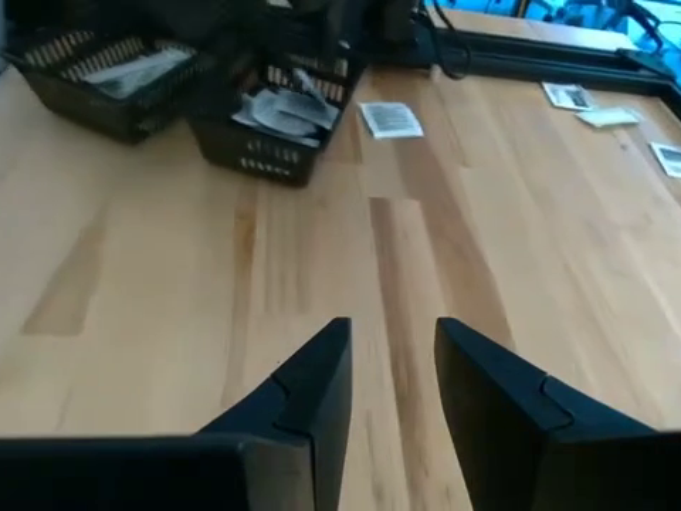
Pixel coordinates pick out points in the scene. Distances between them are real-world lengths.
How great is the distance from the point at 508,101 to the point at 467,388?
1.642 ft

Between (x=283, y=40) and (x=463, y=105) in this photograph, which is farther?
(x=463, y=105)

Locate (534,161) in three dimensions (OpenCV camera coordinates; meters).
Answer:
(0.190, -0.092, 0.443)

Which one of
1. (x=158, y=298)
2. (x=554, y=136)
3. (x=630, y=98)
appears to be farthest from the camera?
(x=630, y=98)

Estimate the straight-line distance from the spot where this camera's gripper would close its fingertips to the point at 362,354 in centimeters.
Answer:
18.1

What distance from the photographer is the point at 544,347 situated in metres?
0.31

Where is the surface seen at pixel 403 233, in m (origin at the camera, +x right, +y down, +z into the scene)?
(0.049, -0.017, 0.357)

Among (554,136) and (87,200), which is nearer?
(87,200)

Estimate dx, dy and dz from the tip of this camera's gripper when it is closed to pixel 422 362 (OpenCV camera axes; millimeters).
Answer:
(37, 49, 178)

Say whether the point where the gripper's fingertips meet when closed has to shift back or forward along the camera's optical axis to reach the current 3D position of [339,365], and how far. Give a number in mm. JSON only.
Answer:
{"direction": "back", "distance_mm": 29}

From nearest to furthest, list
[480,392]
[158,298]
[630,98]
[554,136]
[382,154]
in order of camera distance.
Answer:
1. [480,392]
2. [158,298]
3. [382,154]
4. [554,136]
5. [630,98]

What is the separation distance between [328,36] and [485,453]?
1.187 ft

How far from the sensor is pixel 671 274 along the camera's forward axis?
369 mm

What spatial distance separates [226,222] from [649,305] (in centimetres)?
32.6

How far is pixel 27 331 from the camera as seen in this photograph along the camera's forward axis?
10.44 inches

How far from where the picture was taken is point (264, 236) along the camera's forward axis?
13.19 inches

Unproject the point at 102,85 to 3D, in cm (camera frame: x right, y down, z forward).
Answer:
(-19.9, -14.3, 39.1)

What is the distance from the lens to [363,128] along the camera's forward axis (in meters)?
0.44

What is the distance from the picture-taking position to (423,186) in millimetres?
395

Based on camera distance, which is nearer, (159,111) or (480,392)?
(480,392)

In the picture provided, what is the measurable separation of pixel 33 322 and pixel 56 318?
1.2 centimetres

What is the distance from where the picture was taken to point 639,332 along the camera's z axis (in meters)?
0.33

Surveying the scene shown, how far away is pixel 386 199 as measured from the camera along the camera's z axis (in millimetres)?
379

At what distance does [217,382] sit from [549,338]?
0.22m

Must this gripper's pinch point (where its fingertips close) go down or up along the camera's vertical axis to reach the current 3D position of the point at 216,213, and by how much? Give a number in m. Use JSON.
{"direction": "up", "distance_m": 0.049}

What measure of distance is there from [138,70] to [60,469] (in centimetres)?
43.4

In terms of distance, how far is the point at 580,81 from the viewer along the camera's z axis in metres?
0.56
